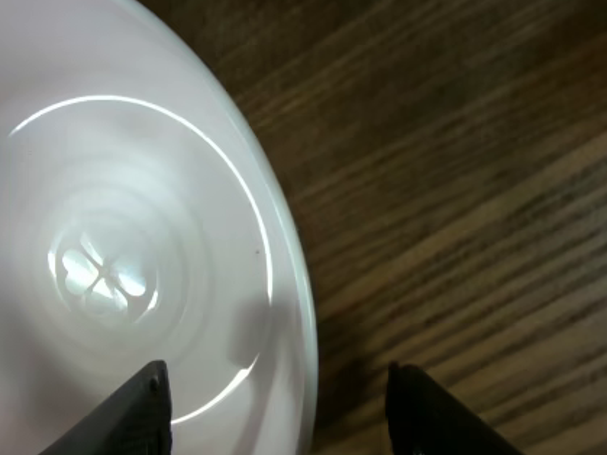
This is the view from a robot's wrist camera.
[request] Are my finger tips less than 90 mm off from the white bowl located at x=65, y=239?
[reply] yes
